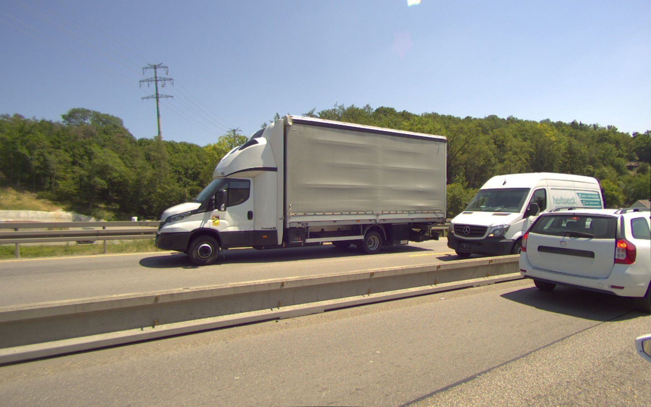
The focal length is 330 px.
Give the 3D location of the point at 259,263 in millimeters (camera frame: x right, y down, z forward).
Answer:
(-1674, 1359, 8211)

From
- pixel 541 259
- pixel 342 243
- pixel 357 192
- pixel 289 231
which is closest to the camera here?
pixel 541 259

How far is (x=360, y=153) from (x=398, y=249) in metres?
3.40

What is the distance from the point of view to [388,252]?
409 inches

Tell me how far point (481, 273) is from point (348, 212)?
4.19 m

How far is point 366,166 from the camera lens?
33.5 feet

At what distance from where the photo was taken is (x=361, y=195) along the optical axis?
10.2 m

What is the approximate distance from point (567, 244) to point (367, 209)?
19.4 ft

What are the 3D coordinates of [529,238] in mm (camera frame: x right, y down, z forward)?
(3160, 485, 5224)

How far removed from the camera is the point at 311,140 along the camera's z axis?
30.5 ft

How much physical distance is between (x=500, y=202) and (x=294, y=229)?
23.8 feet

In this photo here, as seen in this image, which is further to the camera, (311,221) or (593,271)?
(311,221)

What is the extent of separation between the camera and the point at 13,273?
265 inches

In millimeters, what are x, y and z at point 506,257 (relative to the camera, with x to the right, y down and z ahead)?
(2994, 827, 5605)

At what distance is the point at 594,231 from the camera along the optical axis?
15.2ft

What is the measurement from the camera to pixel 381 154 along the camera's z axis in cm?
1050

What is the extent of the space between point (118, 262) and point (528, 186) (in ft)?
37.8

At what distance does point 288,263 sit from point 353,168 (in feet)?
10.9

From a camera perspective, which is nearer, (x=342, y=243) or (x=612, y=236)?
(x=612, y=236)

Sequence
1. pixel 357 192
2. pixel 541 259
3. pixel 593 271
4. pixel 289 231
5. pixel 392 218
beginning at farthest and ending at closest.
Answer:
pixel 392 218 > pixel 357 192 > pixel 289 231 > pixel 541 259 > pixel 593 271

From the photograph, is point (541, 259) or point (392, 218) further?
point (392, 218)

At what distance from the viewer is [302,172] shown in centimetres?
930

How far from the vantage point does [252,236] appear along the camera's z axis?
874 centimetres
